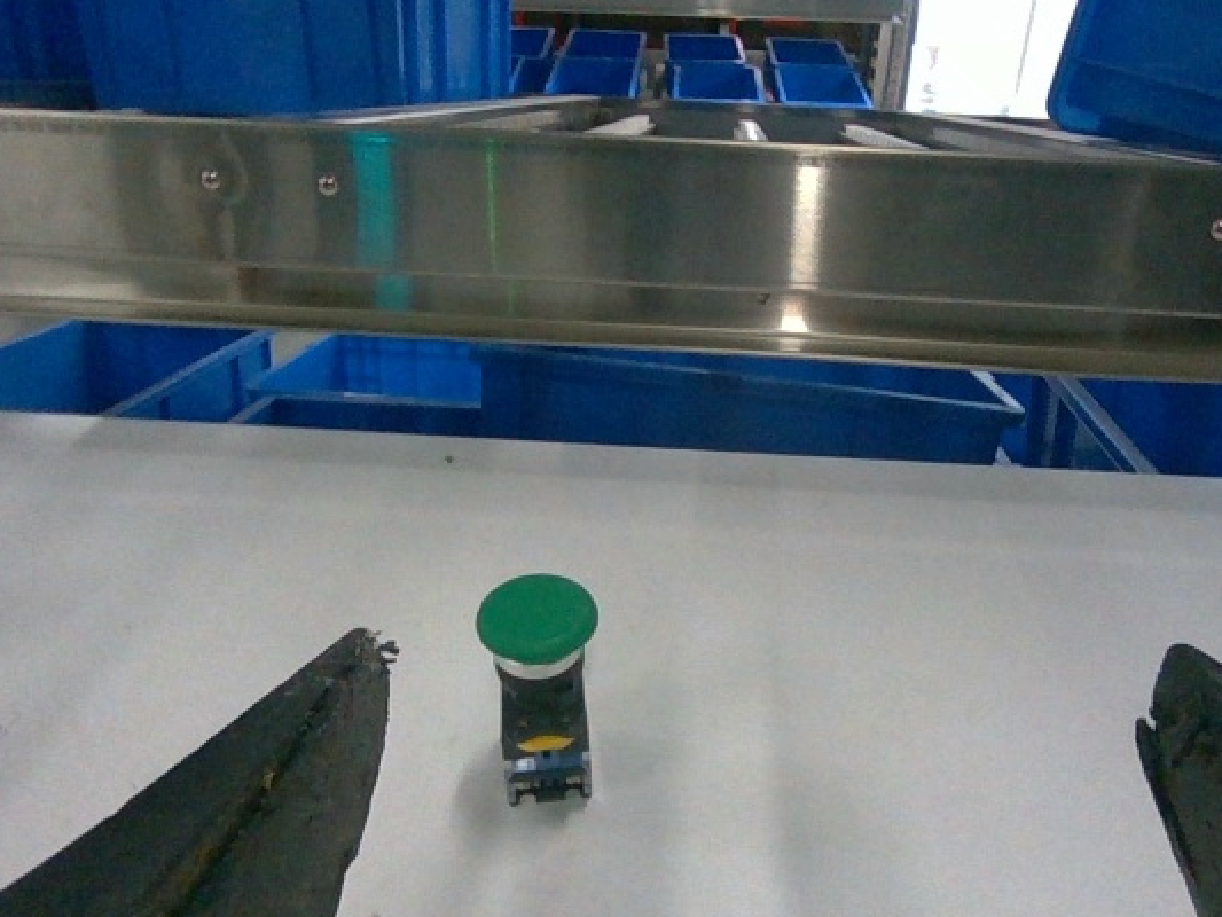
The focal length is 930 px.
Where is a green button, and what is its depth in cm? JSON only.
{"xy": [539, 686], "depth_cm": 28.4}
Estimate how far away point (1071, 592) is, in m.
0.434
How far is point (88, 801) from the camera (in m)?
0.312
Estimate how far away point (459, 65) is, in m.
1.023
